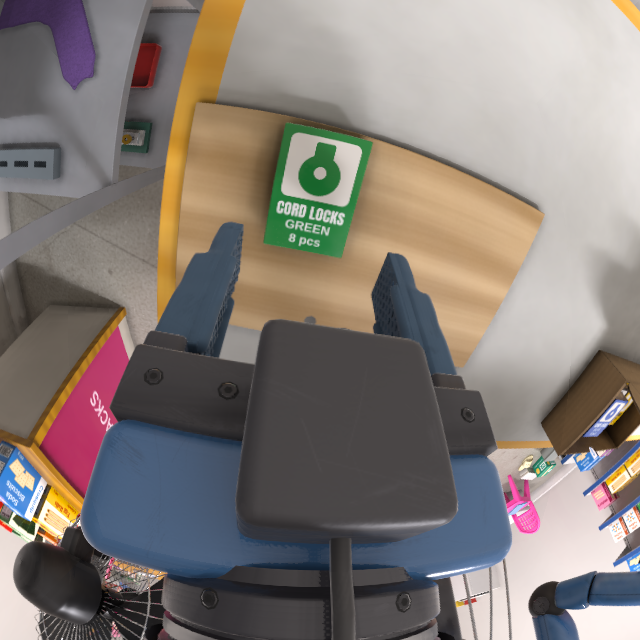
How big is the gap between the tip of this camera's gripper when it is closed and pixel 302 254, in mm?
79

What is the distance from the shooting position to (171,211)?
0.709 ft

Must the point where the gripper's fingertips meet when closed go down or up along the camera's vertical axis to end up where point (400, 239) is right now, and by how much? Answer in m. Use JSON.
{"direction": "up", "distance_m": 0.030}

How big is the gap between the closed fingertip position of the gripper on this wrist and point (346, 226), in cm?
5.3

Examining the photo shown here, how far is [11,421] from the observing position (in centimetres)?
59.3

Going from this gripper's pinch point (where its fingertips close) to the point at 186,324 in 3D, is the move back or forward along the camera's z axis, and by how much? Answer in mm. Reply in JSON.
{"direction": "back", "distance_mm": 66}

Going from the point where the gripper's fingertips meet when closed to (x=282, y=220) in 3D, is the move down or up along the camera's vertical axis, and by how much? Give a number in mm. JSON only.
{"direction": "up", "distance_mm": 32}

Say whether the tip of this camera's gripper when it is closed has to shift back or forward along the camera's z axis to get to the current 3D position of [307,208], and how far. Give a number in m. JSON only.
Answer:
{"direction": "forward", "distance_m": 0.032}

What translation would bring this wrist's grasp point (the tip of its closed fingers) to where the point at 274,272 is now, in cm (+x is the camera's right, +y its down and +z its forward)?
(-3.0, -0.7, 8.4)

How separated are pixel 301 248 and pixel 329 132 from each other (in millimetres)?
75

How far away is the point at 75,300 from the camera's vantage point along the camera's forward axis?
3.587 ft

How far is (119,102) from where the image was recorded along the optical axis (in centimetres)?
37.9

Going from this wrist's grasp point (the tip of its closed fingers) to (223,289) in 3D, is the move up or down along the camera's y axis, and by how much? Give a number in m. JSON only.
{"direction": "down", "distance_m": 0.019}

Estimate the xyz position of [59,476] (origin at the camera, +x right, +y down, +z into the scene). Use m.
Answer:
(-0.763, 0.458, 0.641)

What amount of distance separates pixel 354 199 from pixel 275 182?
0.160 feet

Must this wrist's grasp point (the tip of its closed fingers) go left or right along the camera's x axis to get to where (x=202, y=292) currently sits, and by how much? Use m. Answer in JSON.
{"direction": "left", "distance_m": 0.035}

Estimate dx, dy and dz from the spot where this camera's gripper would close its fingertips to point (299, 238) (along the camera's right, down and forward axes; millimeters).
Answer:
(-9, -22, 43)

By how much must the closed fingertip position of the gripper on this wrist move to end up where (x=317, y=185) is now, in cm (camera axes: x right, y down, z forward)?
(0.3, -5.1, 2.4)

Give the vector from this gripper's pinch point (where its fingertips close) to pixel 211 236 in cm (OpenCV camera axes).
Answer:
(-7.5, -3.2, 6.5)

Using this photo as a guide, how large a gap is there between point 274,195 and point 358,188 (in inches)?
2.00
